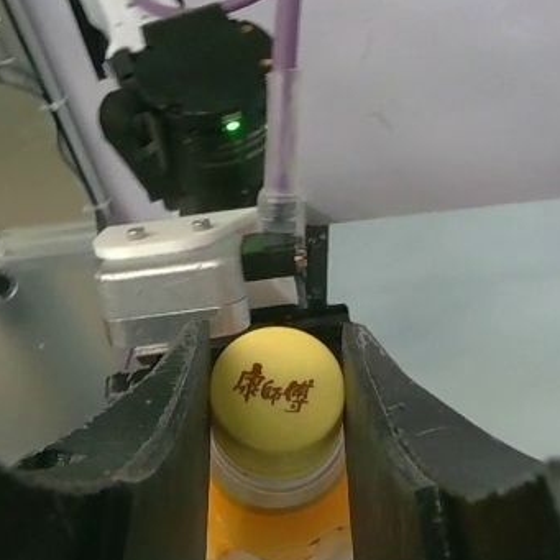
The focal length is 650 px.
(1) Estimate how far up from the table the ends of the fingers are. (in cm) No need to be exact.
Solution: I'd estimate 41 cm.
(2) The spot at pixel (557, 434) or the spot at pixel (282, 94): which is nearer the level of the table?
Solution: The spot at pixel (557, 434) is lower.
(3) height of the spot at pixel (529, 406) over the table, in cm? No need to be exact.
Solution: Its height is 0 cm.
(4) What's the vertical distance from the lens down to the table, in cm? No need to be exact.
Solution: It's 51 cm up.
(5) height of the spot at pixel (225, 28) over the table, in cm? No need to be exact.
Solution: It's 44 cm up.
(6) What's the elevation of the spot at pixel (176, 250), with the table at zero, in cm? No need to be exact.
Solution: It's 41 cm up.
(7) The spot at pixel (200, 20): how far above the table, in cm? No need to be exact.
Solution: It's 44 cm up.
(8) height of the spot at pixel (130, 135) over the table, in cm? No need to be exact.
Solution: Its height is 41 cm.
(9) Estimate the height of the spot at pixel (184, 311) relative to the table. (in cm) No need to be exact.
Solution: Its height is 40 cm.
